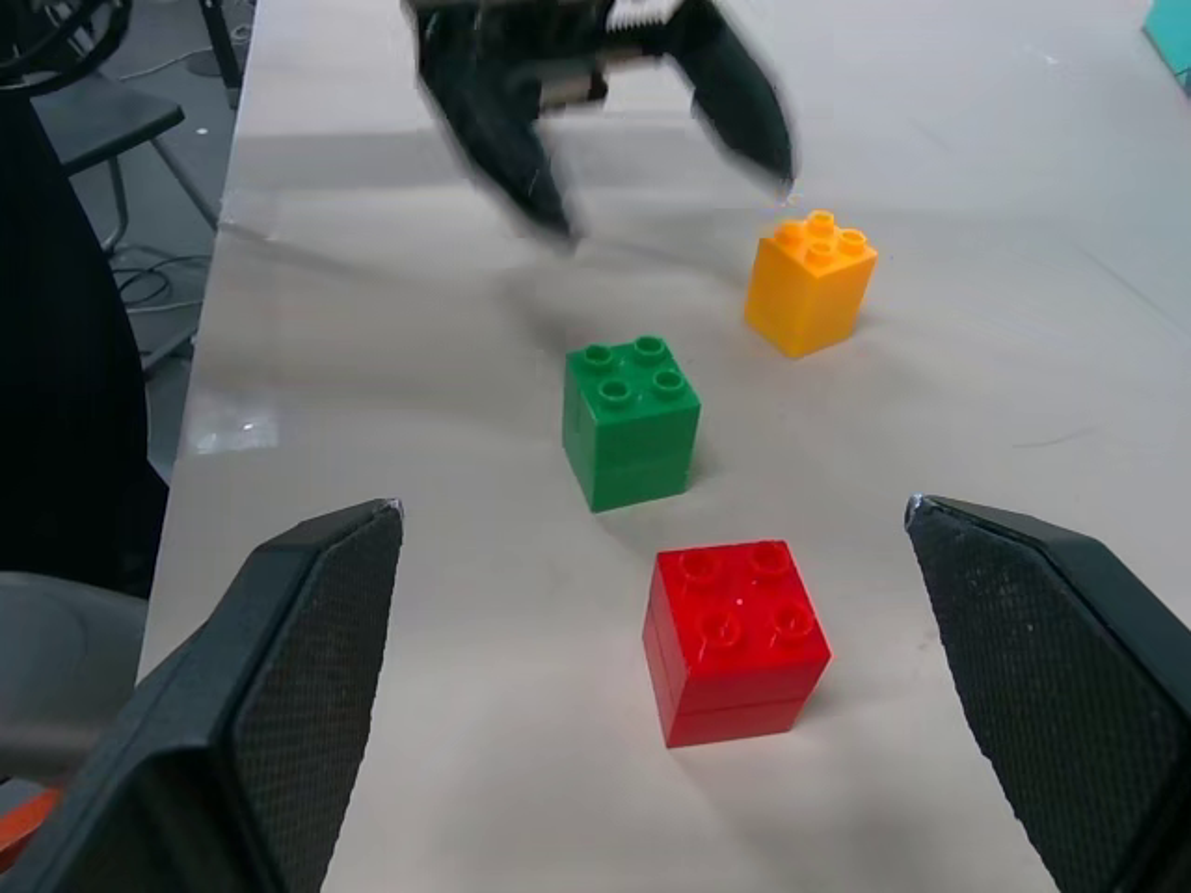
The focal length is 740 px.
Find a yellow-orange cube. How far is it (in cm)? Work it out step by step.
Location: (812, 268)
Edges: (783, 351), (831, 216)
Span in pixels = √((831 − 783)² + (351 − 216)²) = 143 px
Actual span ≈ 5.0 cm
Depth = focal length × actual span ÷ span in pixels = 740 × 5.0 ÷ 143 = 25.9 cm
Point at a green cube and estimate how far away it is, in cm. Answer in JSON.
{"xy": [629, 404], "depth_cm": 19.6}
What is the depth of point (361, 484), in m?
0.220
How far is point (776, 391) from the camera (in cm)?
25.8
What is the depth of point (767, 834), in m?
0.157
